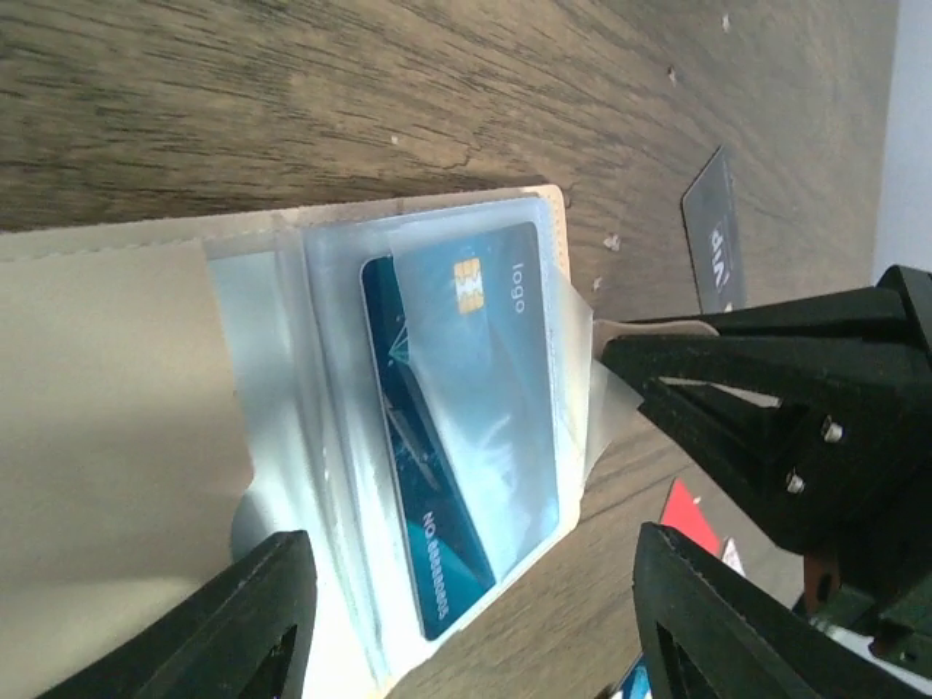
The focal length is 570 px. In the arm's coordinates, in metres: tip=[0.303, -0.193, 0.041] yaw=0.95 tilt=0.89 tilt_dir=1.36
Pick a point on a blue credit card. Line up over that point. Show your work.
Blue credit card: pixel (476, 484)
Spot straight below the gripper: (376, 522)
Gap right in the image ≈ 0.027 m
Gap up in the image ≈ 0.001 m
Image right, in the arm's axes = (cos(yaw), sin(yaw)) = (cos(0.95), sin(0.95)) = (0.582, 0.813)
Image up, in the arm's axes = (-sin(yaw), cos(yaw)) = (-0.813, 0.582)
Move = gap right × image right + gap up × image up = 0.027 × (0.582, 0.813) + 0.001 × (-0.813, 0.582) = (0.015, 0.023) m
Target = tip + move = (0.303, -0.193) + (0.015, 0.023) = (0.318, -0.170) m
Distance to move = √(0.015² + 0.023²) = 0.027 m
Lined up before the move (within 0.02 m)? 0.027 ≥ 0.02, so no
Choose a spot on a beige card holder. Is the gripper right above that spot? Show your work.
Beige card holder: pixel (127, 469)
Spot straight below the gripper: (376, 522)
Gap right in the image ≈ -0.042 m
Gap up in the image ≈ 0.021 m
Image right, in the arm's axes = (cos(yaw), sin(yaw)) = (cos(0.95), sin(0.95)) = (0.582, 0.813)
Image up, in the arm's axes = (-sin(yaw), cos(yaw)) = (-0.813, 0.582)
Move = gap right × image right + gap up × image up = -0.042 × (0.582, 0.813) + 0.021 × (-0.813, 0.582) = (-0.042, -0.022) m
Target = tip + move = (0.303, -0.193) + (-0.042, -0.022) = (0.261, -0.215) m
Distance to move = √((-0.042)² + (-0.022)²) = 0.047 m
Lined up (within 0.02 m)? 0.047 ≥ 0.02, so no
